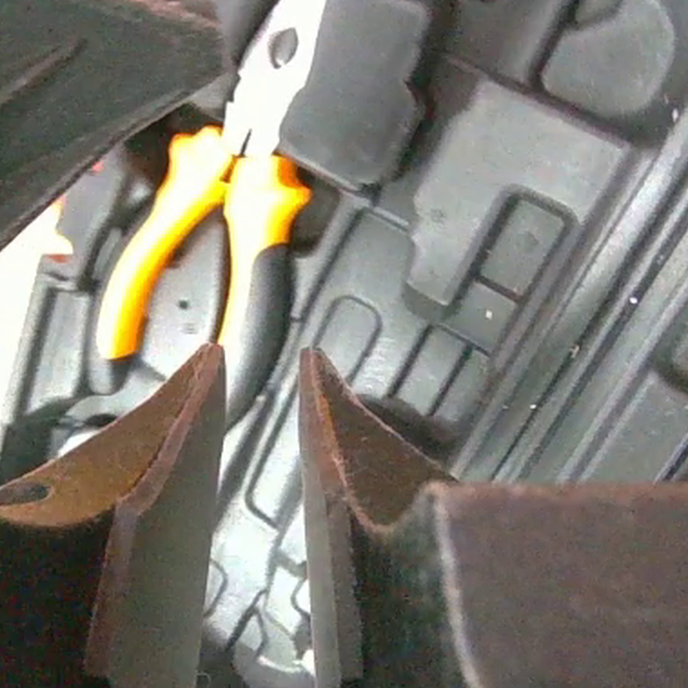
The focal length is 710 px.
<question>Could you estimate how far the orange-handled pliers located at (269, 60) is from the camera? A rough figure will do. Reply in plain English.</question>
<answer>The photo places the orange-handled pliers located at (269, 60) at a depth of 19 cm.</answer>
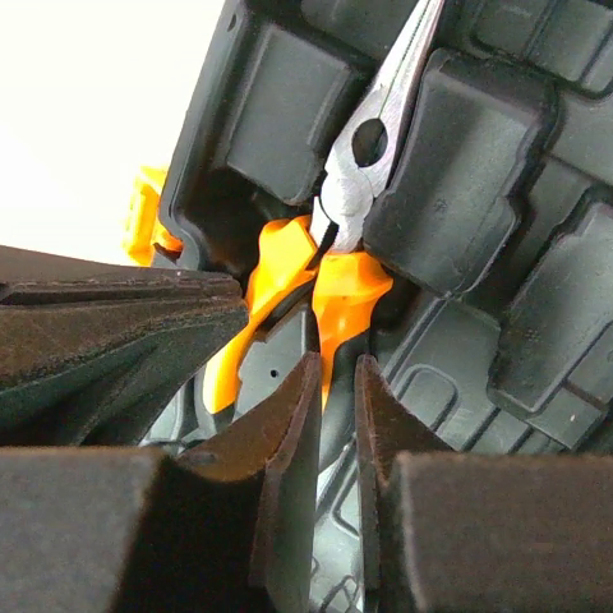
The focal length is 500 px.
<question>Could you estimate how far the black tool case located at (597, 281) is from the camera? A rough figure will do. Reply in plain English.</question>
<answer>The photo places the black tool case located at (597, 281) at a depth of 11 cm.</answer>
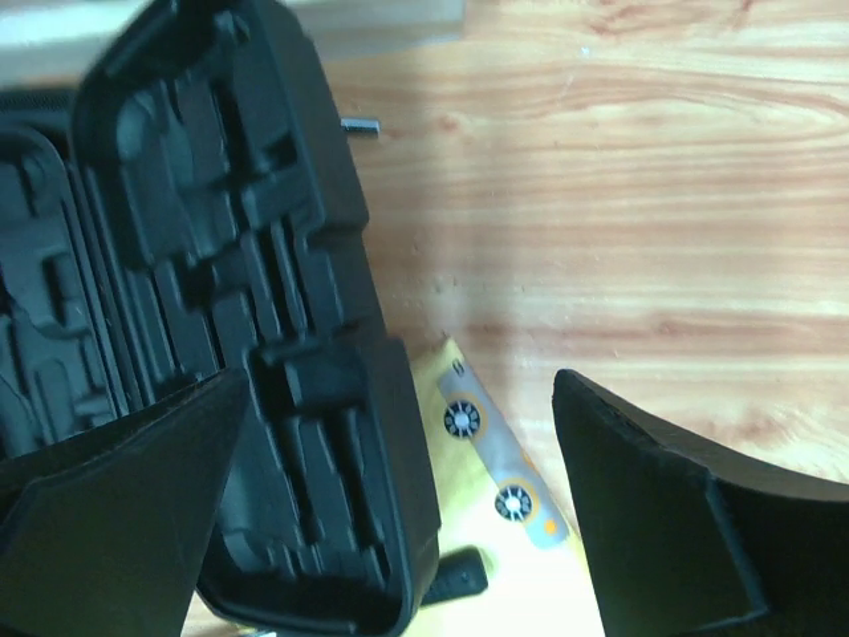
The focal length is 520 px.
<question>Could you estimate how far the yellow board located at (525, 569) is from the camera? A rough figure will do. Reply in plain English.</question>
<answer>The photo places the yellow board located at (525, 569) at a depth of 26 cm.</answer>
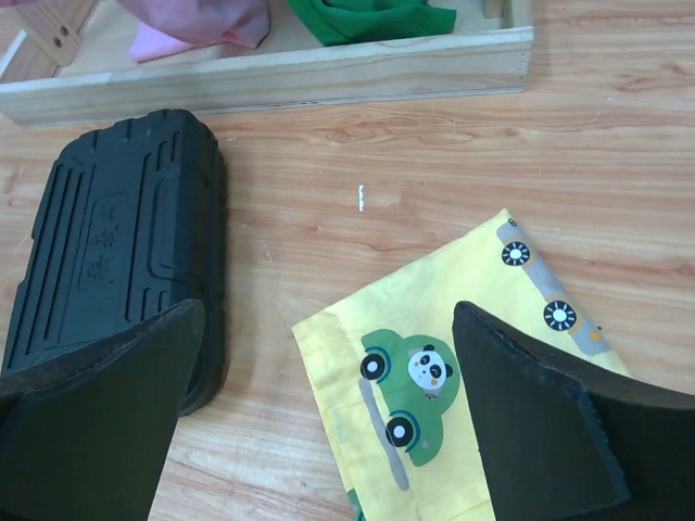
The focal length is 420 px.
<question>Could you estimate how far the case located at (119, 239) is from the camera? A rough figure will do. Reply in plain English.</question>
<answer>The photo places the case located at (119, 239) at a depth of 30 cm.</answer>
